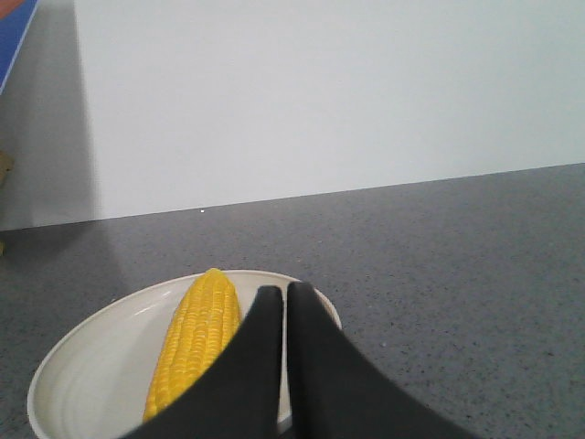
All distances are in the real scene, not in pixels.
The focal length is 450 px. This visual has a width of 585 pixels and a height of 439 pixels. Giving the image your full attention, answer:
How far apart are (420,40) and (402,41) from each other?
2.4 centimetres

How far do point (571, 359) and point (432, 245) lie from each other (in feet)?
0.598

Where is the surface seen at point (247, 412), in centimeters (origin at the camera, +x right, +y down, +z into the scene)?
(-0.5, 3.0, 6.4)

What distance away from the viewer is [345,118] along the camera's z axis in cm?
64.1

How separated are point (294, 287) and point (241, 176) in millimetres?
558

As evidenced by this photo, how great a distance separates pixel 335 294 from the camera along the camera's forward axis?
376mm

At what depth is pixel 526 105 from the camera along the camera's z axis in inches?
25.04

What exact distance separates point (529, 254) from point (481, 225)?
78 mm

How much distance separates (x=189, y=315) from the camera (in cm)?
29.0

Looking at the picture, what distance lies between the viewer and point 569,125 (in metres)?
0.644

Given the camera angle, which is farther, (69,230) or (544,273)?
(69,230)

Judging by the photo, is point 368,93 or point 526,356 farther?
point 368,93

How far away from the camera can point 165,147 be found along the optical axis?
2.142ft

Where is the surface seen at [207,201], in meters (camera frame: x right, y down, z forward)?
(-0.111, 0.007, 0.671)

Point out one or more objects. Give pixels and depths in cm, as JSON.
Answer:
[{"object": "cream plate", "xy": [91, 366], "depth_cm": 30.1}]

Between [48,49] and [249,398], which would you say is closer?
[249,398]

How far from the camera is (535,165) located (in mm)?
661

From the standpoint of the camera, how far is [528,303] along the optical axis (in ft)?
1.101
